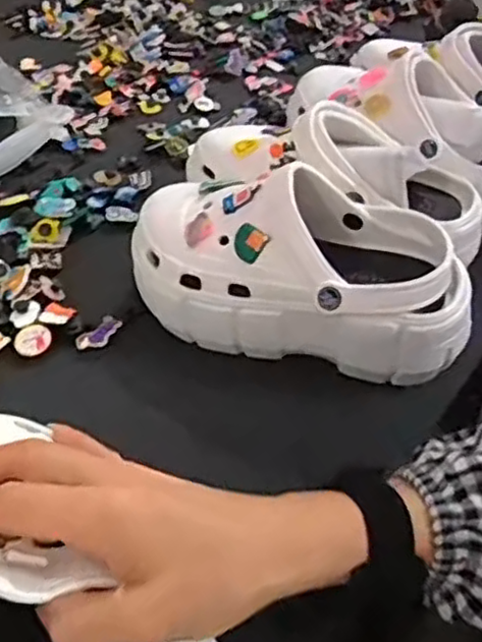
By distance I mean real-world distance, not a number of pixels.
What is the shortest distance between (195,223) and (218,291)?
0.054 meters

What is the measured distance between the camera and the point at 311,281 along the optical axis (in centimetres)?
45.6

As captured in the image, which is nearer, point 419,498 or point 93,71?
point 419,498

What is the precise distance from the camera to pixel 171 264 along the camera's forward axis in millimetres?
494

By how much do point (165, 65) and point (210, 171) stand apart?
0.329 m

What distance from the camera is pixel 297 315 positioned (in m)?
0.465

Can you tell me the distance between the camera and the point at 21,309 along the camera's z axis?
53.2 centimetres

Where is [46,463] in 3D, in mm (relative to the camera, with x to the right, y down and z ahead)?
(-87, 62, 334)

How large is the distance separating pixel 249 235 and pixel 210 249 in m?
0.033

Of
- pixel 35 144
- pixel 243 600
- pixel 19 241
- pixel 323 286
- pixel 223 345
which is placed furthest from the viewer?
pixel 35 144

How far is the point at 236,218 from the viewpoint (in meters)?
0.479

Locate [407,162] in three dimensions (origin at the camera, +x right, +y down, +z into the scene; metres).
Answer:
(0.126, -0.120, 0.505)

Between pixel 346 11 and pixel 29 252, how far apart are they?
616 millimetres

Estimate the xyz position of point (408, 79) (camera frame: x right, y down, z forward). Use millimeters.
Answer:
(147, -212, 576)

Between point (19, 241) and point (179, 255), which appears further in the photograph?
point (19, 241)

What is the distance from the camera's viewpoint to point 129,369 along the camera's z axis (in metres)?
0.514

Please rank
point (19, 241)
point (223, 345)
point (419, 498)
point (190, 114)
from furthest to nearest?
point (190, 114) > point (19, 241) > point (223, 345) > point (419, 498)

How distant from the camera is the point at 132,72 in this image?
805mm

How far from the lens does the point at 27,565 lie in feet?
1.056

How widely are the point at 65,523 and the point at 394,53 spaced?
56.4 cm

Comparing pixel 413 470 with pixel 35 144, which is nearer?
pixel 413 470

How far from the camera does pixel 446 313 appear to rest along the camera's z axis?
0.444m
